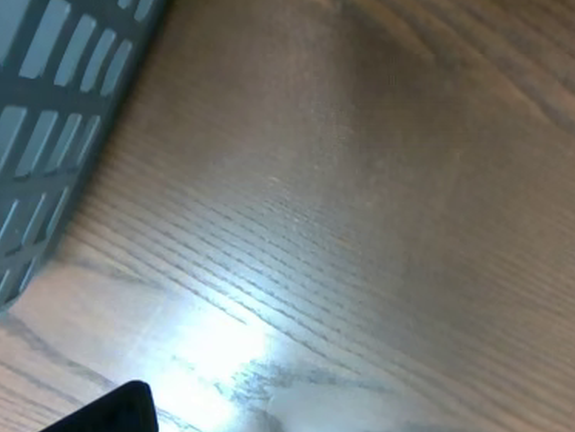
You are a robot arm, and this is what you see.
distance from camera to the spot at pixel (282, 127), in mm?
284 millimetres
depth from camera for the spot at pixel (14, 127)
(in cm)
17.7 centimetres
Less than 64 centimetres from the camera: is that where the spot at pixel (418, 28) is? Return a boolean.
true
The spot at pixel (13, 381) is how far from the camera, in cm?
31.2 centimetres
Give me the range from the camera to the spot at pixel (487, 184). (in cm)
27.5 centimetres
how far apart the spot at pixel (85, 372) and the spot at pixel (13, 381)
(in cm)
4.2 centimetres
